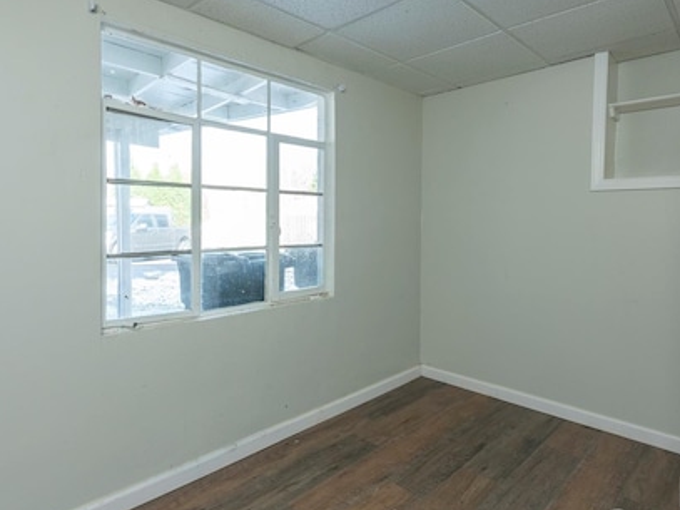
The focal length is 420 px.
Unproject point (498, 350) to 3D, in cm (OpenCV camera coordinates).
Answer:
(131, 77, 368)

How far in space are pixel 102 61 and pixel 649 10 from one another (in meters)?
2.97

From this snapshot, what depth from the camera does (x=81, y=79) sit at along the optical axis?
1.88 metres

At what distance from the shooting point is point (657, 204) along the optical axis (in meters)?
2.87

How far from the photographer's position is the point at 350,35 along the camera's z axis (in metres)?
2.59

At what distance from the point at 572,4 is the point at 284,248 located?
7.34ft

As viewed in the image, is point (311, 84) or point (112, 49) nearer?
point (112, 49)

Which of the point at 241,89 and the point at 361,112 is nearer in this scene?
the point at 241,89

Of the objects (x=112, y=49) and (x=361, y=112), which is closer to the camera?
(x=112, y=49)

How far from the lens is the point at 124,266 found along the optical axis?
2.16 metres

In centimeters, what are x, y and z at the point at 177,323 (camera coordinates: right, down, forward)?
(-91, 37, 234)

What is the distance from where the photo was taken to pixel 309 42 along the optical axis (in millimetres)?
2686

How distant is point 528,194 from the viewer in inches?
134

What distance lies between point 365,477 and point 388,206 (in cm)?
205

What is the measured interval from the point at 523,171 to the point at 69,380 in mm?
3342

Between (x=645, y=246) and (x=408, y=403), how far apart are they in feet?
6.71

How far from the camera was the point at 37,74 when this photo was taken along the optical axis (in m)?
1.75

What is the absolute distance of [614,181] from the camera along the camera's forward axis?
300cm

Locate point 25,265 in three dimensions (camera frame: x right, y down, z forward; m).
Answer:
(-1.40, 0.04, 1.80)

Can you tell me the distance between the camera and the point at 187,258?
2419 mm

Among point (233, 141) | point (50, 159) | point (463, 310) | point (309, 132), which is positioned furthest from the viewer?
point (463, 310)

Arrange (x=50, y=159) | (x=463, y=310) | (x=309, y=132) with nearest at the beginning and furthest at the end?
(x=50, y=159) → (x=309, y=132) → (x=463, y=310)

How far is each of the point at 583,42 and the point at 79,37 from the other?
3.01m
